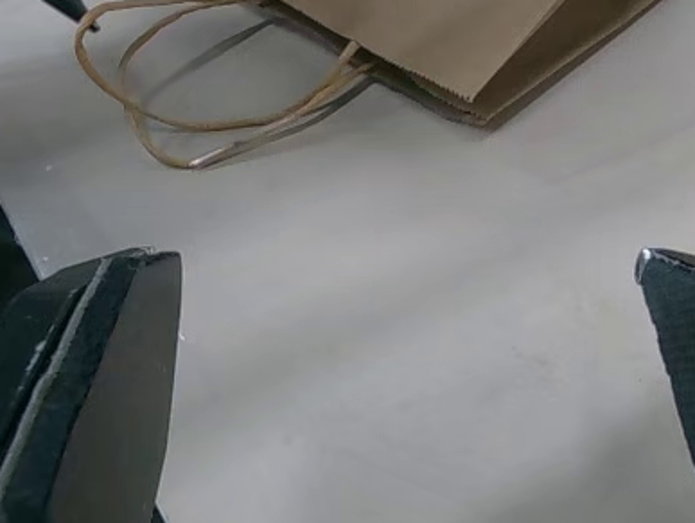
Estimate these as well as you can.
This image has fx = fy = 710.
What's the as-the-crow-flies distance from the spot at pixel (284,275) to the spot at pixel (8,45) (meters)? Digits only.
0.23

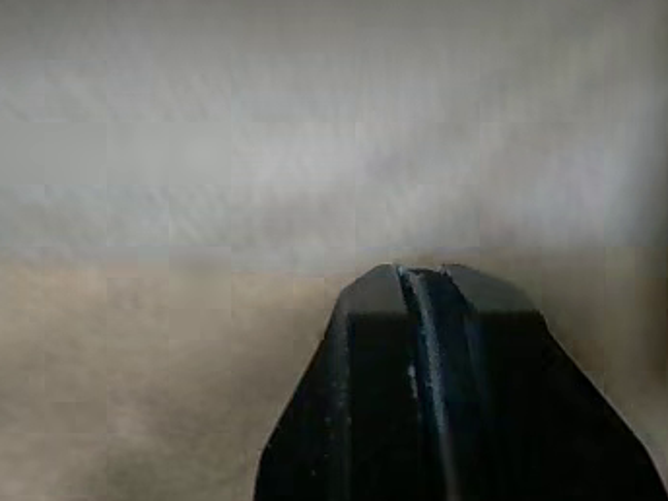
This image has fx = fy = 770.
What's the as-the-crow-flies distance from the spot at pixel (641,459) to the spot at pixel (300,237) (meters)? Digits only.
0.06

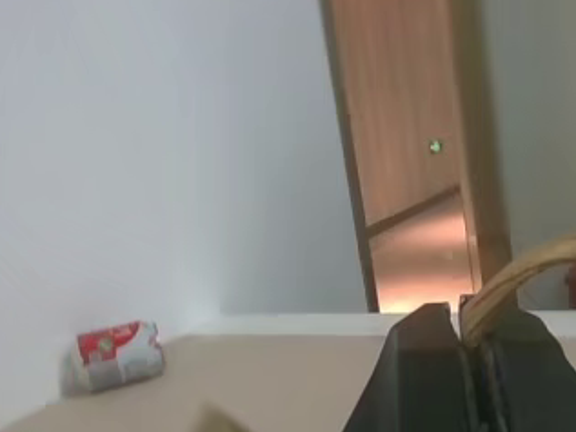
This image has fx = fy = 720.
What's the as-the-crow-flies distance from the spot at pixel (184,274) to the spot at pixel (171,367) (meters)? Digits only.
0.16

